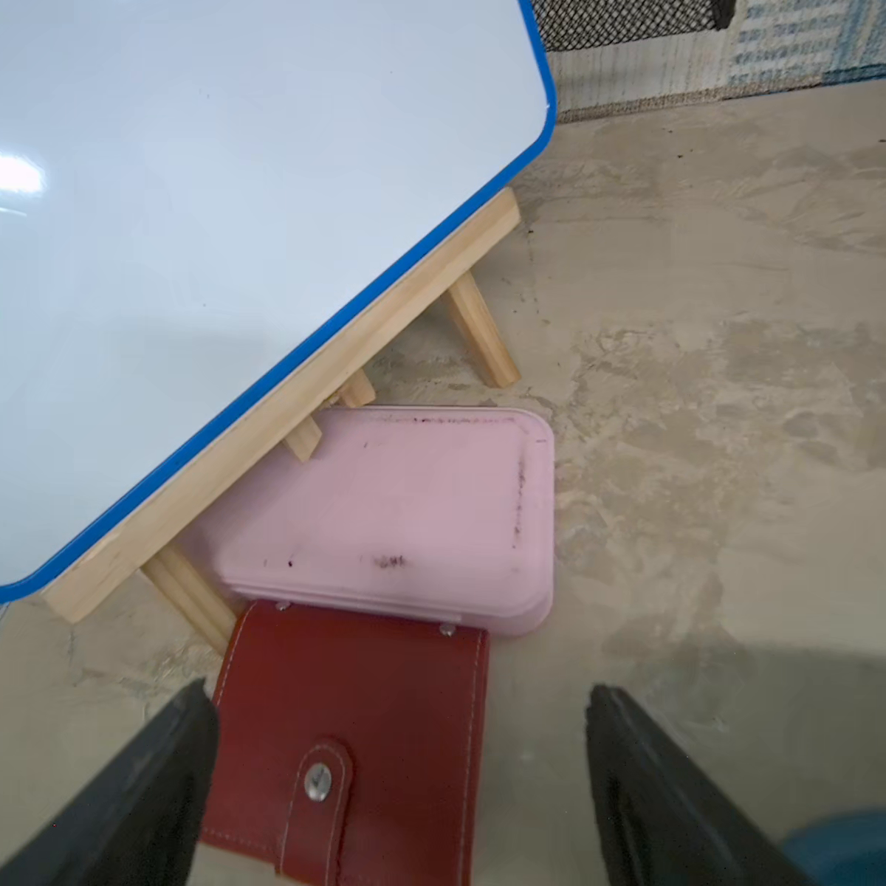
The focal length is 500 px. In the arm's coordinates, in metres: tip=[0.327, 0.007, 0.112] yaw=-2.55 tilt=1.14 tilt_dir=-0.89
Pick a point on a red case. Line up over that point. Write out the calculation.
Red case: at (356, 693)
Spot straight below the gripper: (462, 767)
Offset right in the picture ≈ -0.037 m
Offset up in the picture ≈ 0.022 m
Picture right, in the arm's axes = (cos(yaw), sin(yaw)) = (cos(-2.55), sin(-2.55)) = (-0.830, -0.558)
Picture up, in the arm's axes = (-sin(yaw), cos(yaw)) = (0.558, -0.830)
Move = offset right * picture right + offset up * picture up = -0.037 * (-0.830, -0.558) + 0.022 * (0.558, -0.830) = (0.043, 0.002) m
Goal = tip + move = (0.327, 0.007) + (0.043, 0.002) = (0.370, 0.009) m
Length of the move = sqrt(0.043^2 + 0.002^2) = 0.043 m
Lined up to begin with (within 0.02 m)? 0.043 >= 0.02, so no
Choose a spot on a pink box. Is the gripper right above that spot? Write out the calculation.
Pink box: at (410, 524)
Spot straight below the gripper: (462, 767)
Offset right in the picture ≈ -0.014 m
Offset up in the picture ≈ 0.078 m
Picture right, in the arm's axes = (cos(yaw), sin(yaw)) = (cos(-2.55), sin(-2.55)) = (-0.830, -0.558)
Picture up, in the arm's axes = (-sin(yaw), cos(yaw)) = (0.558, -0.830)
Move = offset right * picture right + offset up * picture up = -0.014 * (-0.830, -0.558) + 0.078 * (0.558, -0.830) = (0.055, -0.057) m
Goal = tip + move = (0.327, 0.007) + (0.055, -0.057) = (0.382, -0.050) m
Length of the move = sqrt(0.055^2 + (-0.057)^2) = 0.079 m
Lined up (within 0.02 m)? 0.079 >= 0.02, so no
